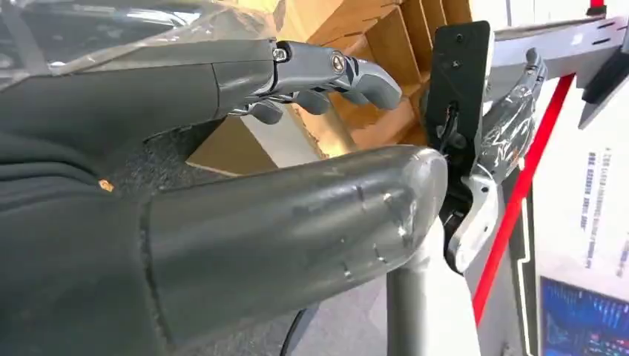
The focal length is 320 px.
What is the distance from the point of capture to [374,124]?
437 millimetres

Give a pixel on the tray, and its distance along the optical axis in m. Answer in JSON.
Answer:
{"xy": [371, 44], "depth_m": 0.383}

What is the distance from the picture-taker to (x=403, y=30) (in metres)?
0.346
